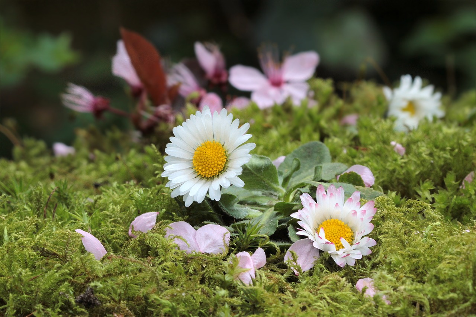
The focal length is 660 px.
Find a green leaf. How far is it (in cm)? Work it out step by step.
Position in the image: (306, 161)
Opposite edges: (283, 174), (326, 146)
Apparent size = √((326 − 283)² + (174 − 146)²) = 51 px
Real size ≈ 1.4 cm
Depth = focal length × real size / apparent size = 660 × 1.4 / 51 = 18.1 cm
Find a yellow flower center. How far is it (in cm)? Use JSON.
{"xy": [209, 159], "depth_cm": 15.7}
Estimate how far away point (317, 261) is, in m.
0.155
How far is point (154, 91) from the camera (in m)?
0.230
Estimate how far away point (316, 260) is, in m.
0.155
